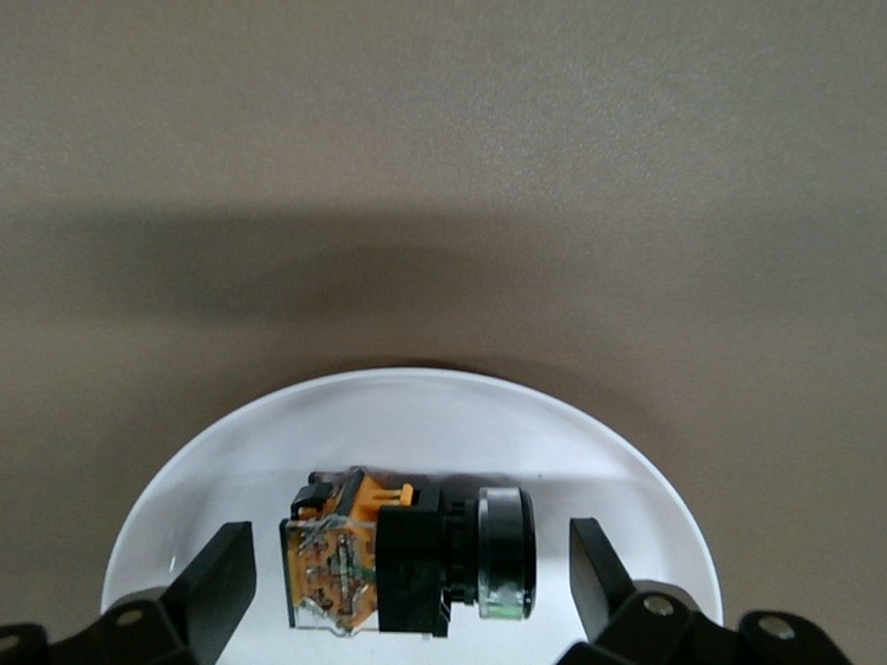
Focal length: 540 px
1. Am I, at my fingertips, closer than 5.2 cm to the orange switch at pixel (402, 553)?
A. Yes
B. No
A
